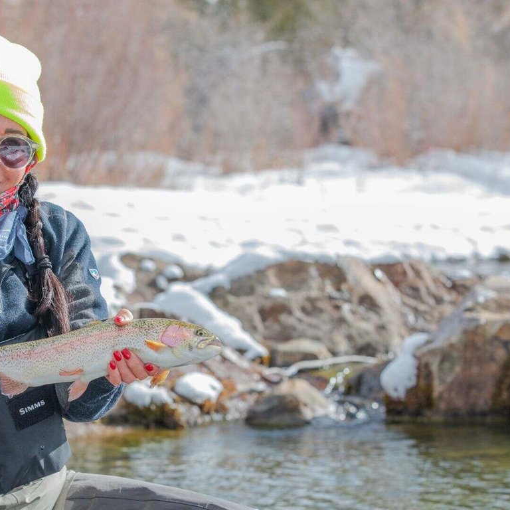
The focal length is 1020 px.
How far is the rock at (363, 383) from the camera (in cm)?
740.6
